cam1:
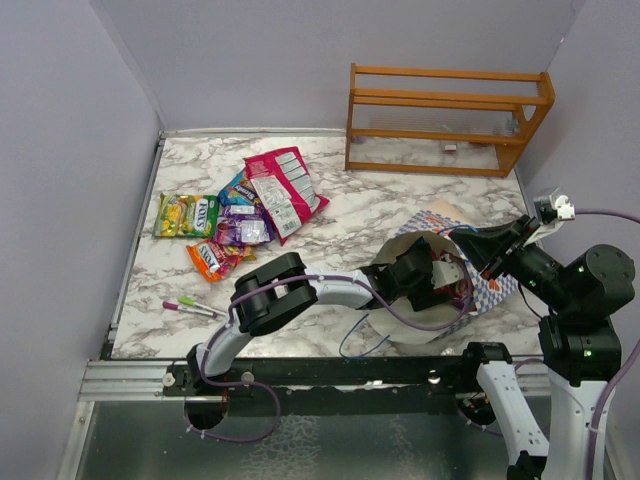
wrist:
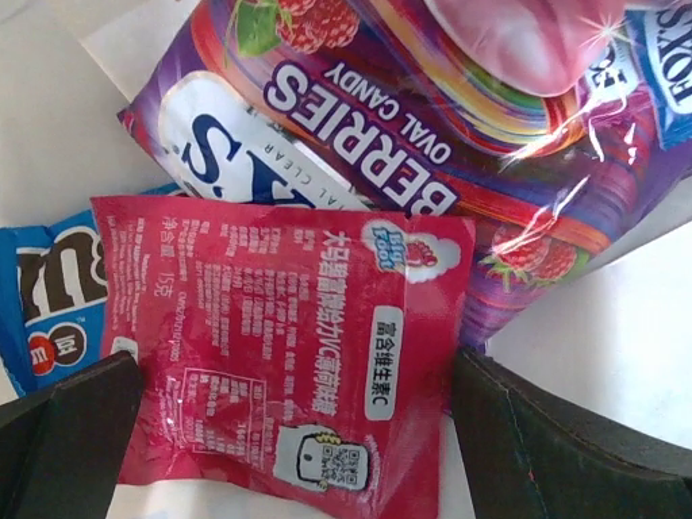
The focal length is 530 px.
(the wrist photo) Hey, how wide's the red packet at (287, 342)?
Edge to edge, the red packet at (287, 342) spans 9.3cm.
